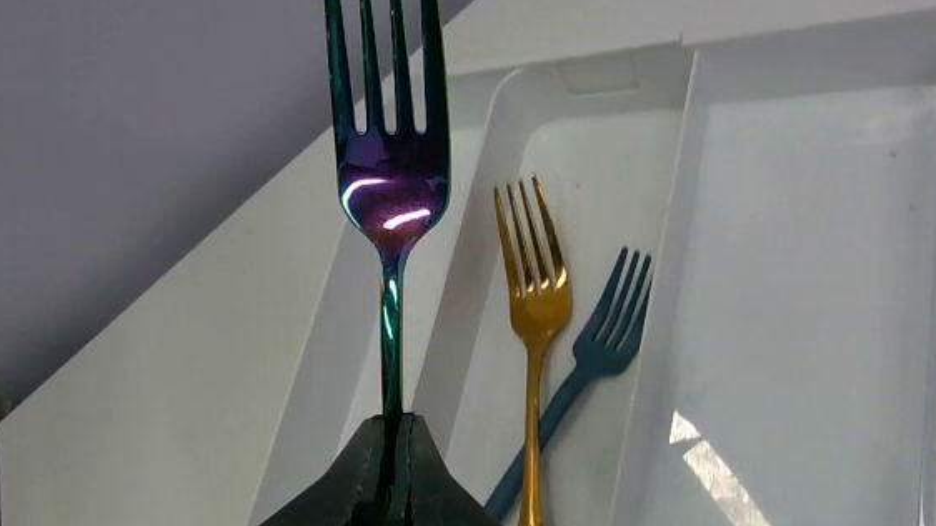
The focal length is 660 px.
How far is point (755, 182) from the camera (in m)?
0.251
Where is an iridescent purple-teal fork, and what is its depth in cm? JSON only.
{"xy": [392, 170], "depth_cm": 13.1}
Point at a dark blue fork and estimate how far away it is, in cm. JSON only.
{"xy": [610, 337], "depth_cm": 25.2}
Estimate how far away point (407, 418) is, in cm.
14.3
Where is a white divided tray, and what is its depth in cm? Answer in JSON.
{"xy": [776, 167], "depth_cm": 24.9}
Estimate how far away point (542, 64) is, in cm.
27.7
